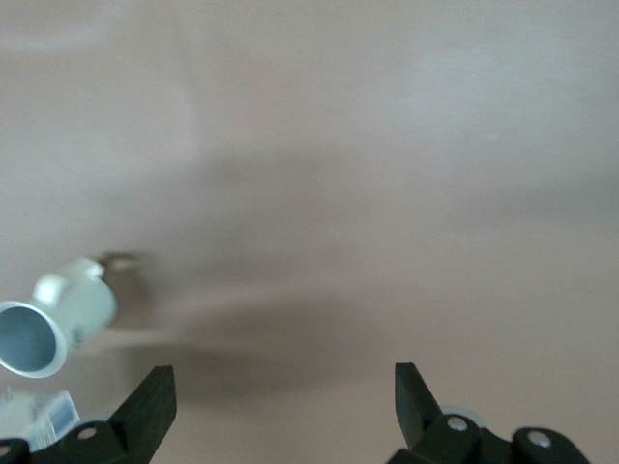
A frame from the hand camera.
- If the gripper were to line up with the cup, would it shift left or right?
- Left.
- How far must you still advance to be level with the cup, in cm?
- About 20.8cm.
